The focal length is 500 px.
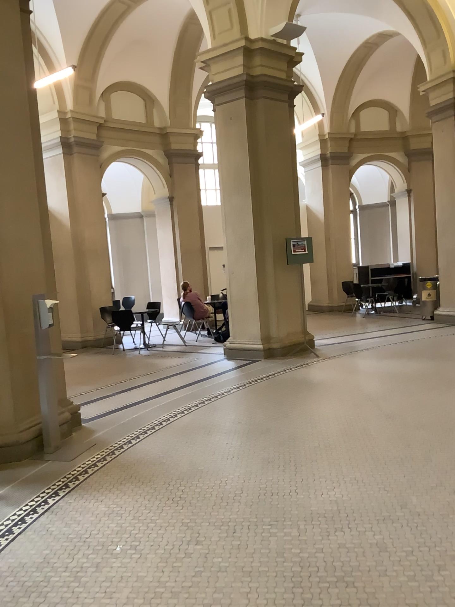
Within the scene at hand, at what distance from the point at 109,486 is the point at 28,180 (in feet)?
8.74

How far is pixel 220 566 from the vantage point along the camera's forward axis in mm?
2473

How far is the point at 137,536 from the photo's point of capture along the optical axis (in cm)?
280

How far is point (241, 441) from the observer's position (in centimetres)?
417

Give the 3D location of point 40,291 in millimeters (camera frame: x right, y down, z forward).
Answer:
(-1653, -88, 4434)

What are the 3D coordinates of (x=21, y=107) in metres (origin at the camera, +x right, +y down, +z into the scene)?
(-1.79, -1.69, 4.36)

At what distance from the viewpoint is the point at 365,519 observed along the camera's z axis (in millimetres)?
2797

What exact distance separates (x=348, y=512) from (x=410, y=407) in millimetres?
2039

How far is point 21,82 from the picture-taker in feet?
14.4

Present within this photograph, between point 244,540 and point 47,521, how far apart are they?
1.23m

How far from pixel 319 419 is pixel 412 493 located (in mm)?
1499

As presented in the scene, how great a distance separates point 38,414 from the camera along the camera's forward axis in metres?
4.28

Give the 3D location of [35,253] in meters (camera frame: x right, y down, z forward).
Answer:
(-1.70, -0.42, 4.45)

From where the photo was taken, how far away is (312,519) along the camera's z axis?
112 inches

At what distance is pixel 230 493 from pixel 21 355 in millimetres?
2178

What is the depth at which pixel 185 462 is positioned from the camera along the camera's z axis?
3811 millimetres

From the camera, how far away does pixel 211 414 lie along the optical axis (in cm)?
494
